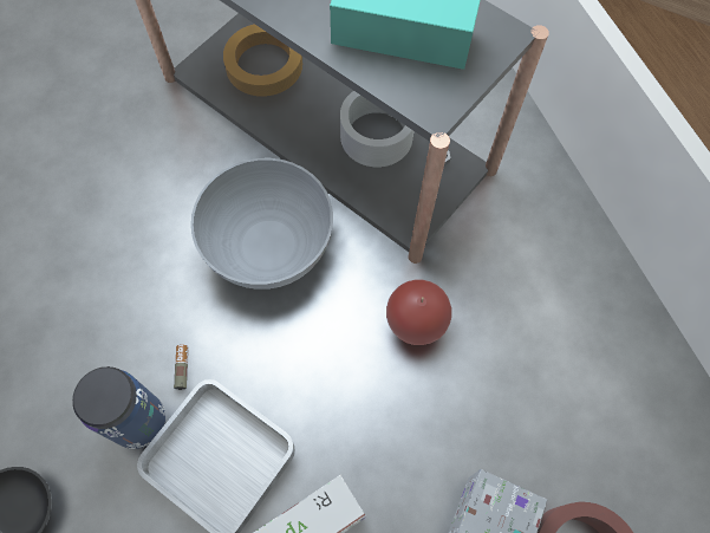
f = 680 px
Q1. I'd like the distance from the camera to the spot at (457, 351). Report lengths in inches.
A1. Roughly 31.7 inches.

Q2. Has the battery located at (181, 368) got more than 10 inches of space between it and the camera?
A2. Yes.

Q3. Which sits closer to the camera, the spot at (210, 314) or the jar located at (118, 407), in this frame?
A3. The jar located at (118, 407).

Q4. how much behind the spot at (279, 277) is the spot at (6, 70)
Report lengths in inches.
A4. Roughly 5.5 inches.

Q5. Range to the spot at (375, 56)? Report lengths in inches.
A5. Roughly 25.8 inches.

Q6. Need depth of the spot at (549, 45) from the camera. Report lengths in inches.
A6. Roughly 33.9 inches.

